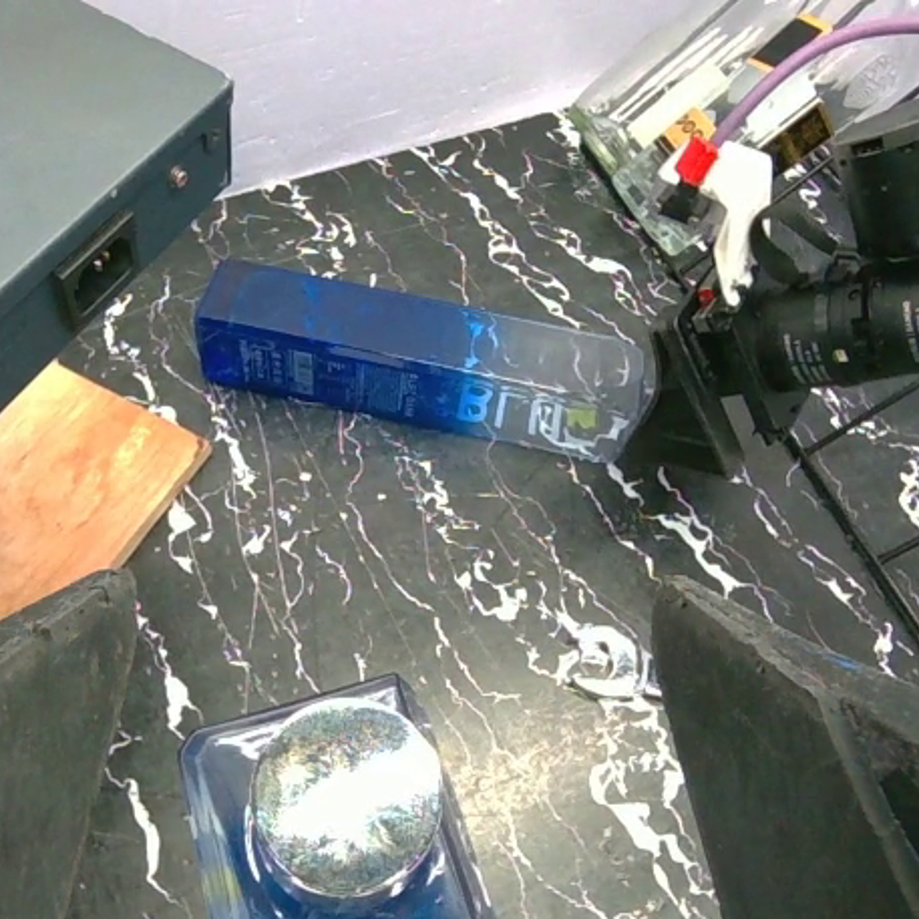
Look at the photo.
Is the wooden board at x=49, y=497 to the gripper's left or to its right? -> Easy: left.
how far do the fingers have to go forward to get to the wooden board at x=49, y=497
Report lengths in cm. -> 23.9 cm more.
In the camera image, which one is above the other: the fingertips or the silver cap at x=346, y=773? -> The fingertips appear above the silver cap at x=346, y=773 in the camera image.
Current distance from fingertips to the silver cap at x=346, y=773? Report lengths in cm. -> Distance is 3.2 cm.
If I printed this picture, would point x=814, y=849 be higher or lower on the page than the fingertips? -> In the picture, point x=814, y=849 appears lower than the fingertips.
